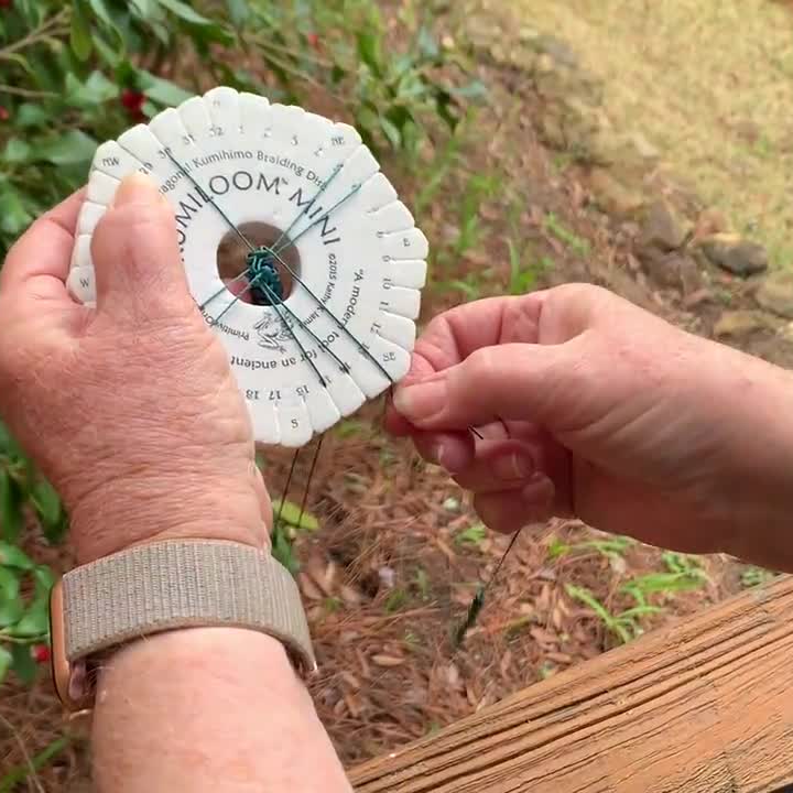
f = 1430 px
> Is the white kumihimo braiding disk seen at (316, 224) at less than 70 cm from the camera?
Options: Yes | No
Yes
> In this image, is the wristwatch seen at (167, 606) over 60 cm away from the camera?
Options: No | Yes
No
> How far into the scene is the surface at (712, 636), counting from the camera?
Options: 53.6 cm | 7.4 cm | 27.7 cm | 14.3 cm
53.6 cm
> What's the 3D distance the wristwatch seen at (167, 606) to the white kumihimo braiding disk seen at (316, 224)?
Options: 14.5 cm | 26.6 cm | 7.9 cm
14.5 cm
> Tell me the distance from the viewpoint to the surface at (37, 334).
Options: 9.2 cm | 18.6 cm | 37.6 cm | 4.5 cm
37.6 cm
